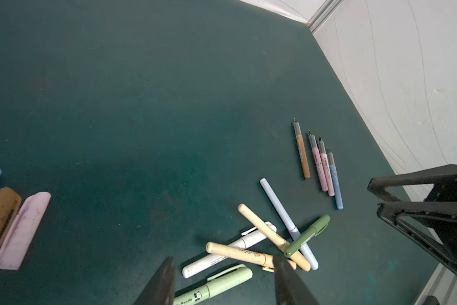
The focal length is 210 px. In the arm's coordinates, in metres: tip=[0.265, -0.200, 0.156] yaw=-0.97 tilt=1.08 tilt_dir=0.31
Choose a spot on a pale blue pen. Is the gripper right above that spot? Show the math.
Pale blue pen: at (330, 156)
Going straight down, the gripper lands at: (150, 279)
Gap right in the picture ≈ 0.327 m
Gap up in the picture ≈ 0.205 m
Picture right, in the arm's axes = (cos(yaw), sin(yaw)) = (cos(-0.97), sin(-0.97)) = (0.565, -0.825)
Picture up, in the arm's axes = (-sin(yaw), cos(yaw)) = (0.825, 0.565)
Move = gap right × picture right + gap up × picture up = 0.327 × (0.565, -0.825) + 0.205 × (0.825, 0.565) = (0.354, -0.154) m
New position = tip + move = (0.265, -0.200) + (0.354, -0.154) = (0.619, -0.354) m
Length of the move = √(0.354² + (-0.154)²) = 0.386 m
Lined up (within 0.02 m)? 0.386 ≥ 0.02, so no
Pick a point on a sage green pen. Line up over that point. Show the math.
Sage green pen: at (320, 224)
Going straight down, the gripper lands at: (150, 279)
Gap right in the picture ≈ 0.247 m
Gap up in the picture ≈ 0.070 m
Picture right, in the arm's axes = (cos(yaw), sin(yaw)) = (cos(-0.97), sin(-0.97)) = (0.565, -0.825)
Picture up, in the arm's axes = (-sin(yaw), cos(yaw)) = (0.825, 0.565)
Move = gap right × picture right + gap up × picture up = 0.247 × (0.565, -0.825) + 0.070 × (0.825, 0.565) = (0.197, -0.164) m
New position = tip + move = (0.265, -0.200) + (0.197, -0.164) = (0.462, -0.364) m
Length of the move = √(0.197² + (-0.164)²) = 0.256 m
Lined up before the move (within 0.02 m)? 0.256 ≥ 0.02, so no
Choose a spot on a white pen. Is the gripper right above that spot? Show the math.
White pen: at (291, 226)
Going straight down, the gripper lands at: (150, 279)
Gap right in the picture ≈ 0.188 m
Gap up in the picture ≈ 0.062 m
Picture right, in the arm's axes = (cos(yaw), sin(yaw)) = (cos(-0.97), sin(-0.97)) = (0.565, -0.825)
Picture up, in the arm's axes = (-sin(yaw), cos(yaw)) = (0.825, 0.565)
Move = gap right × picture right + gap up × picture up = 0.188 × (0.565, -0.825) + 0.062 × (0.825, 0.565) = (0.157, -0.120) m
New position = tip + move = (0.265, -0.200) + (0.157, -0.120) = (0.422, -0.320) m
Length of the move = √(0.157² + (-0.120)²) = 0.198 m
Lined up (within 0.02 m)? 0.198 ≥ 0.02, so no
